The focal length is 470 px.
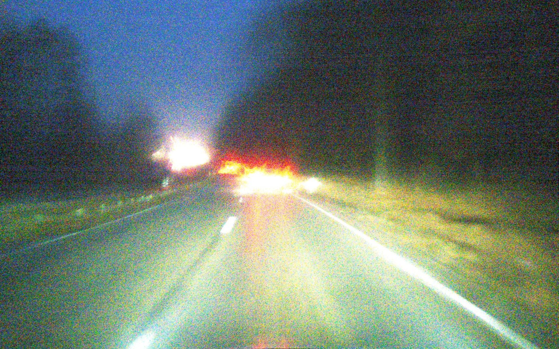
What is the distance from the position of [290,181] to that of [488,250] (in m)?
19.4

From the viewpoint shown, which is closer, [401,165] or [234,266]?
[234,266]

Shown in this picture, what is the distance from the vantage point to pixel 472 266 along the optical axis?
706 cm

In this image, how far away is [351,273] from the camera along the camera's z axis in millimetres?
7345

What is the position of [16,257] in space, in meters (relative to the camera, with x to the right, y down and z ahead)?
(-5.01, 1.53, 8.80)

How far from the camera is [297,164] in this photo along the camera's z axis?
63.2 meters

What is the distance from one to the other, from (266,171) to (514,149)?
16.5 m

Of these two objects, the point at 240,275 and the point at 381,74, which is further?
the point at 381,74

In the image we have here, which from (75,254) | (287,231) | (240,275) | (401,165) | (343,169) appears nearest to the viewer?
(240,275)

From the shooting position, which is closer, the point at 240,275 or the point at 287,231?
the point at 240,275

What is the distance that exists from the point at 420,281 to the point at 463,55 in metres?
10.8

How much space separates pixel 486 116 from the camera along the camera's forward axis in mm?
16117

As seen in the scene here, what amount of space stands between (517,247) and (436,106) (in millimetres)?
12271

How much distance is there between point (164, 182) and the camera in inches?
1148

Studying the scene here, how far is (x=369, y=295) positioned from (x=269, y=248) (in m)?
3.81

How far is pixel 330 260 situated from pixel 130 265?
11.4 ft

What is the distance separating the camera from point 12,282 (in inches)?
265

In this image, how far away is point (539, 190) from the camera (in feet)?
41.1

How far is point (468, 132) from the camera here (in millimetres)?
16116

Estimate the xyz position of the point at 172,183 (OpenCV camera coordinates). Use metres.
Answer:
(-6.97, 0.72, 29.27)

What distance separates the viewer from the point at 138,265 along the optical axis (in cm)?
786

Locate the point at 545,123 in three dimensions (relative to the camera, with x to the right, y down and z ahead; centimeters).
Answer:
(720, -127, 1295)

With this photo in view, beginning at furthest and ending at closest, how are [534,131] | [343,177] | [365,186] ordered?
1. [343,177]
2. [365,186]
3. [534,131]
